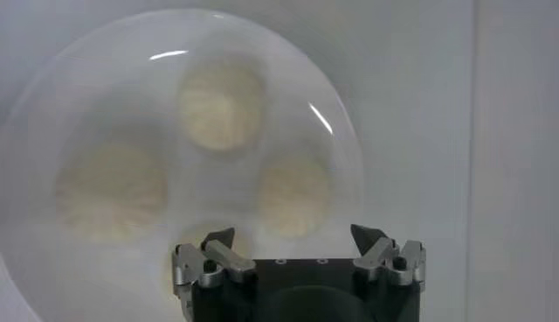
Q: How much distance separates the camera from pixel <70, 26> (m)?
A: 0.241 m.
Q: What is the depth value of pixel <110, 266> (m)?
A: 0.244 m.
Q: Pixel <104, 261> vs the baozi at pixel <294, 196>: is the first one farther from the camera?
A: No.
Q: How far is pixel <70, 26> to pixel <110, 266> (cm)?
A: 20.6 cm.
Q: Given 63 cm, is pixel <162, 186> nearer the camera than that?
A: Yes.
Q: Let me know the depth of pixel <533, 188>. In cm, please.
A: 43.8 cm.
